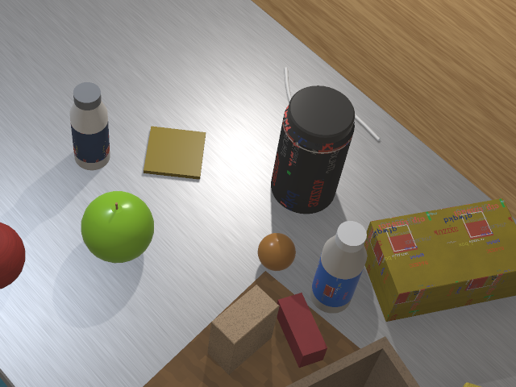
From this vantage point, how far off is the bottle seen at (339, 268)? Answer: approx. 932 mm
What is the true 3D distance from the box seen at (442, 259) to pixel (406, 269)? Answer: approx. 43 mm
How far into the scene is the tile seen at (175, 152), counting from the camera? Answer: approx. 1105 mm
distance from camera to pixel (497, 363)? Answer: approx. 994 mm
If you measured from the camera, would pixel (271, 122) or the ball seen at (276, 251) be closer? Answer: the ball seen at (276, 251)
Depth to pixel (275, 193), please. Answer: approx. 1076 mm
